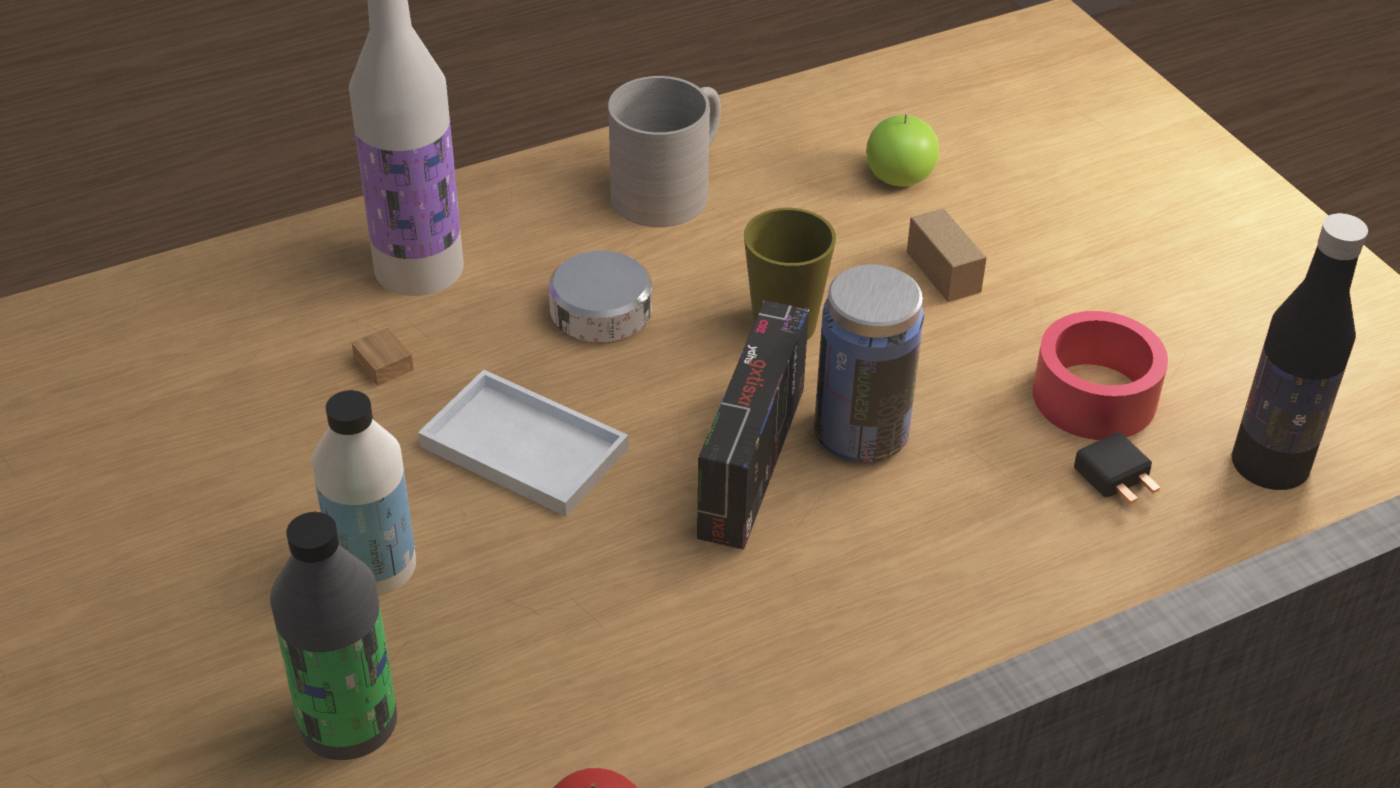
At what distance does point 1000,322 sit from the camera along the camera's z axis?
1.566 metres

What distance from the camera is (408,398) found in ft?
4.894

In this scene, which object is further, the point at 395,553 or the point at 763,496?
the point at 763,496

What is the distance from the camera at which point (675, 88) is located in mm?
1649

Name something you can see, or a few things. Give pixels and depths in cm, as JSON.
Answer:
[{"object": "bottle", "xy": [365, 489], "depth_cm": 126.9}, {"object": "tray", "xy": [524, 442], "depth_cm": 145.3}]

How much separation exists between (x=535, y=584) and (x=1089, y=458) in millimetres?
428

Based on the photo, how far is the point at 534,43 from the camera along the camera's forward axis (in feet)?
11.048

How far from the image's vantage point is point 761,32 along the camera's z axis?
3.402 metres

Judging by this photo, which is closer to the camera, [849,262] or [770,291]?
[770,291]

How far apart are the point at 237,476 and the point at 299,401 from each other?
0.089 meters

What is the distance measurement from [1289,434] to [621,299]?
52.9 centimetres

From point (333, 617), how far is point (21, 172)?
2176 millimetres

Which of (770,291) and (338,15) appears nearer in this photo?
(770,291)

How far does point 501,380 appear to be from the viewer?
148.6 centimetres

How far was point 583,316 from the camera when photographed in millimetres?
1519

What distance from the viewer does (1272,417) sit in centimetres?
138.7

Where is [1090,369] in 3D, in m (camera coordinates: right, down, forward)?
(0.317, -0.020, 1.526)

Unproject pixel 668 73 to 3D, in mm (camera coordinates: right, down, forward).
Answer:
(-55, -563, 3304)
